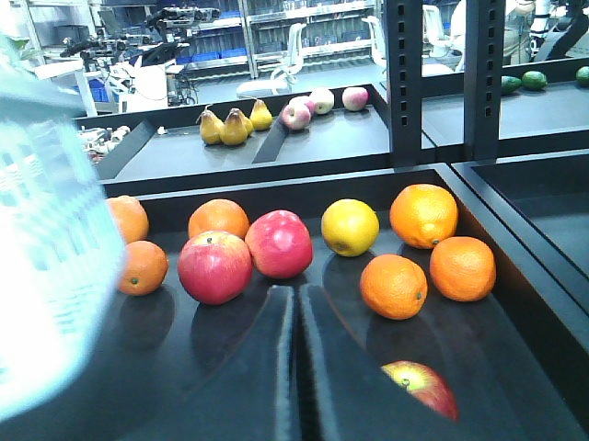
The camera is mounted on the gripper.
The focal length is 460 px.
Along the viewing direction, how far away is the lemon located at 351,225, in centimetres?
Approx. 63.2 cm
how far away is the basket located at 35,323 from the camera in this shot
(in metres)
Approx. 0.255 m
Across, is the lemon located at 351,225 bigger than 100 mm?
No
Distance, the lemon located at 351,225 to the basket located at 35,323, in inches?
Approx. 17.3 in
